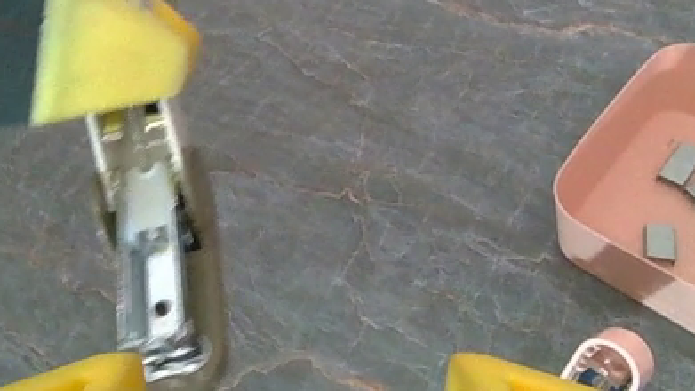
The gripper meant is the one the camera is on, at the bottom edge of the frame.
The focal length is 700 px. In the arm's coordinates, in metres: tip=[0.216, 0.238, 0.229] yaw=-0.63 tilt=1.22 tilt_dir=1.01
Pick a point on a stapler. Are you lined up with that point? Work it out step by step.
Stapler: pixel (143, 258)
Where the gripper would land if lowered straight down: below the picture
Error right in the picture ≈ -0.049 m
Error up in the picture ≈ 0.059 m
Picture right, in the arm's axes = (cos(yaw), sin(yaw)) = (cos(-0.63), sin(-0.63)) = (0.808, -0.589)
Picture up, in the arm's axes = (-sin(yaw), cos(yaw)) = (0.589, 0.808)
Move = error right × picture right + error up × picture up = -0.049 × (0.808, -0.589) + 0.059 × (0.589, 0.808) = (-0.005, 0.077) m
New position = tip + move = (0.216, 0.238) + (-0.005, 0.077) = (0.211, 0.315) m
Length of the move = √((-0.005)² + 0.077²) = 0.077 m
Lined up (within 0.02 m)? 0.077 ≥ 0.02, so no
